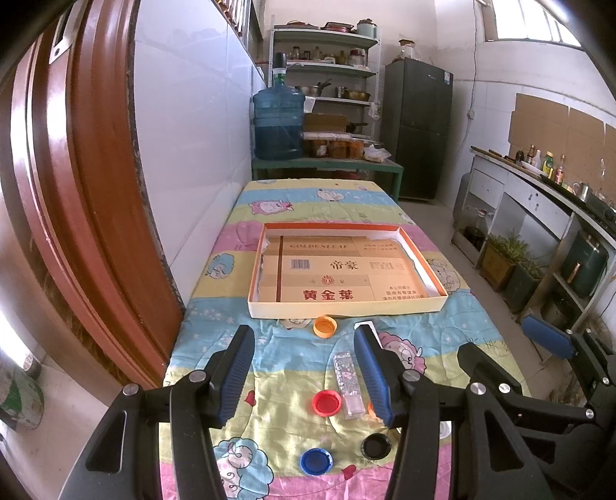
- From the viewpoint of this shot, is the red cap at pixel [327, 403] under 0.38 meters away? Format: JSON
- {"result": true}
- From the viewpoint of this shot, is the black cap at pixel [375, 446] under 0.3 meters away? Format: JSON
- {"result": true}
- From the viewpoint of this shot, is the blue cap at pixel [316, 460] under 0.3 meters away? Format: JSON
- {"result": true}
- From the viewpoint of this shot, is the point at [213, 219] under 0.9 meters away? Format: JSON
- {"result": true}
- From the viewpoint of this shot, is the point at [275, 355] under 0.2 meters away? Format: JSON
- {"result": false}
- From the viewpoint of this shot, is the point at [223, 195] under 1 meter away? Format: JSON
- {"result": true}
